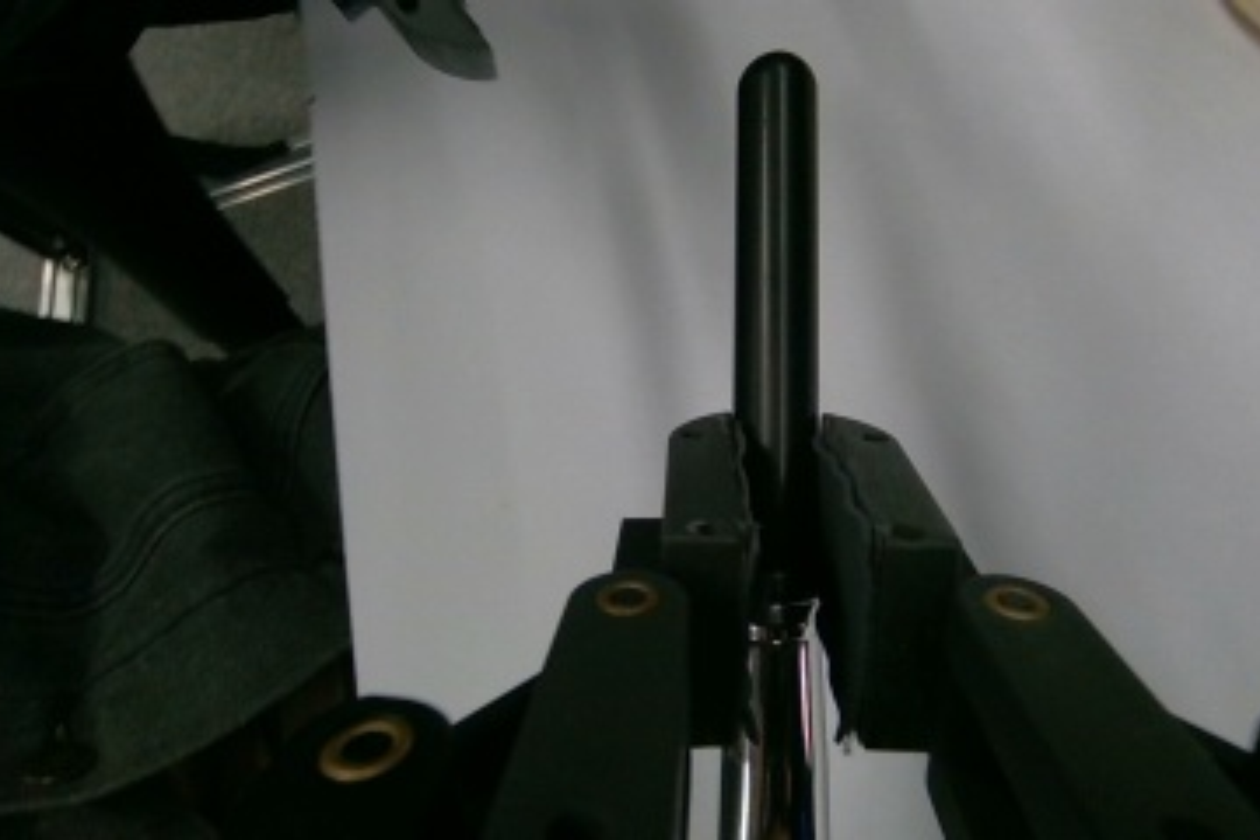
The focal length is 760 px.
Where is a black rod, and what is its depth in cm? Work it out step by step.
Position in the image: (778, 124)
Edges: (777, 54), (777, 572)
Size in pixels = 572 - 54 = 518 px
Actual size ≈ 6.1 cm
Distance from the camera = focal length × actual size / size in pixels = 760 × 6.1 / 518 = 8.9 cm
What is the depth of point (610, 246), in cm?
21.9
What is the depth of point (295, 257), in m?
0.919
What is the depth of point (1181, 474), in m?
0.169
